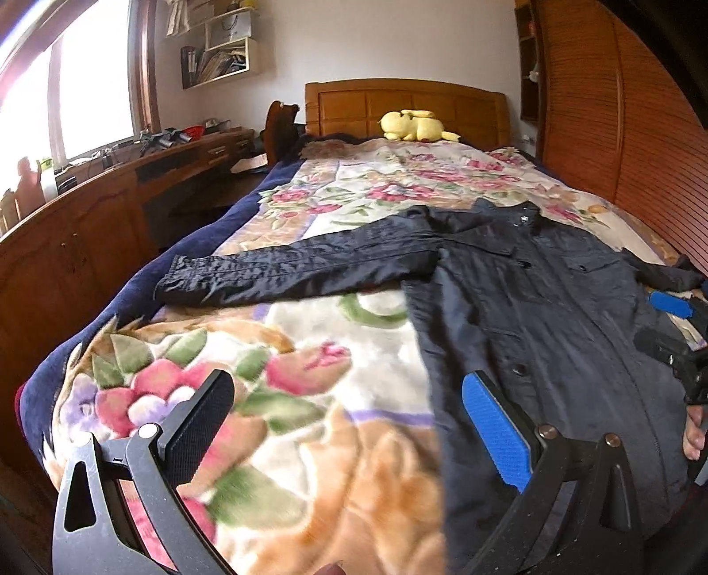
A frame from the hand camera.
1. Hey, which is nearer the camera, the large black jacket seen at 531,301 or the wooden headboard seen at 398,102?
That's the large black jacket.
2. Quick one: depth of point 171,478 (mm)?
54mm from the camera.
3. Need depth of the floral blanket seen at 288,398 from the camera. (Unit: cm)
Roughly 21.3cm from the viewpoint.
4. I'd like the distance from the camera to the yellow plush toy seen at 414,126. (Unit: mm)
Approximately 1314mm.
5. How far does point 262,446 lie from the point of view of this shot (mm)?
It's 170mm away.
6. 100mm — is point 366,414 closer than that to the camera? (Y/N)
N
